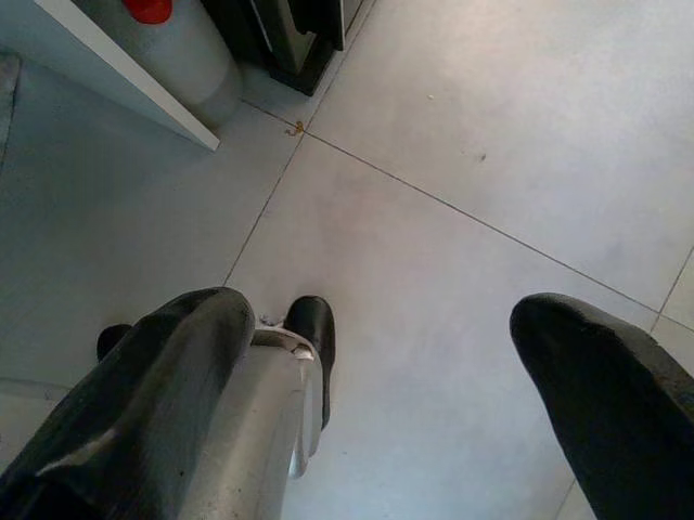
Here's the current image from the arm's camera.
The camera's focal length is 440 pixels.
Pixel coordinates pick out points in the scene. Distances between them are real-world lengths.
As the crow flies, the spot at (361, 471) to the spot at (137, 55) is 59.7 cm.
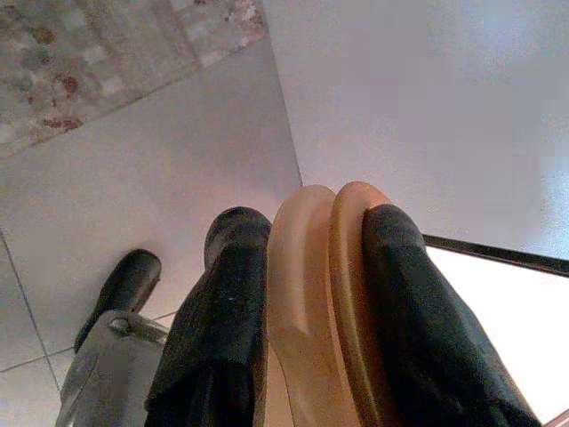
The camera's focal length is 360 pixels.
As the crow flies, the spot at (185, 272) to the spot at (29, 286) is 23.3 cm.
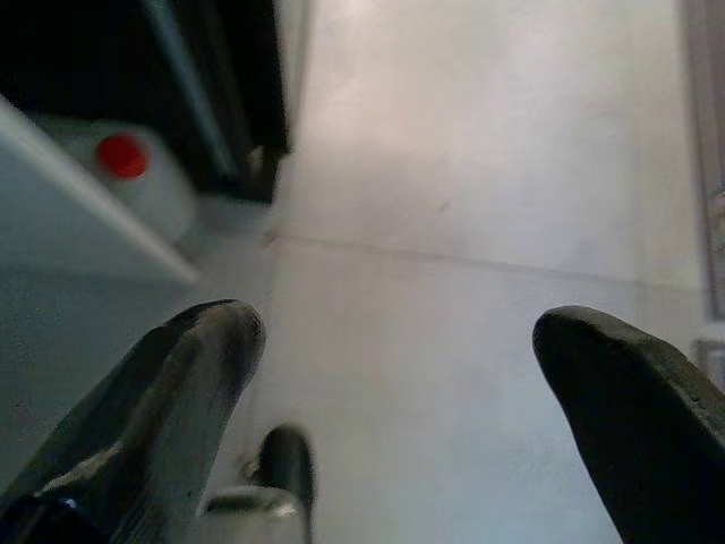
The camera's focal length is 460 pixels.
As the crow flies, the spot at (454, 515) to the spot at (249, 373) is 62.0 cm.
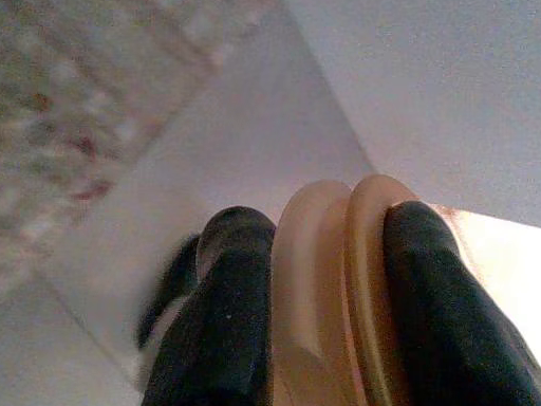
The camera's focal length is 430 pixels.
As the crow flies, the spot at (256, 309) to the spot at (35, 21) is 61.2 cm.
